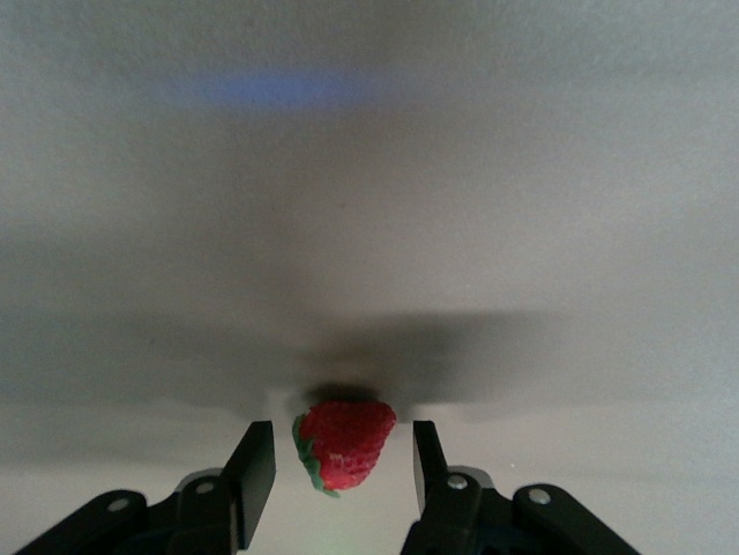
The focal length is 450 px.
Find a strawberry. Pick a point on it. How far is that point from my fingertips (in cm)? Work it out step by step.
Where the fingertips would meet: at (343, 442), depth: about 16.4 cm
Strawberry: at (340, 436), depth: about 14.5 cm
Ahead = object depth - fingertip depth = 14.5 - 16.4 = -1.9 cm
Right of the fingertips: about 0.0 cm
Down from the fingertips: about -0.9 cm
Straight-line distance = sqrt(ahead^2 + right^2 + down^2) = sqrt((-1.9)^2 + 0.0^2 + (-0.9)^2) = 2.1 cm
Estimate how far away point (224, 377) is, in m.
0.158
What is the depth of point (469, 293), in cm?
13.3
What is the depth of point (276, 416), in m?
0.171
